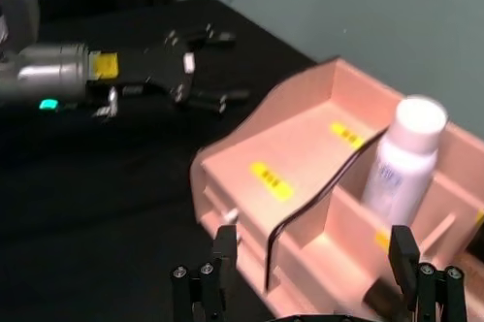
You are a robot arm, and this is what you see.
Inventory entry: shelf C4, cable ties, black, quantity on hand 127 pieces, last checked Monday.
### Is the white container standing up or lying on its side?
It is standing upright, leaning slightly in view.

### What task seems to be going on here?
Robot handling items in an organizer

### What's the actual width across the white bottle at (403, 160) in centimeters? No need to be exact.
That'd be about 4 centimeters.

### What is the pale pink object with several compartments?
It is a storage organizer.

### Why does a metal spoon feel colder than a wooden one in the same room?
Metal conducts heat away from your hand faster than wood does.

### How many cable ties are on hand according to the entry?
127 pieces

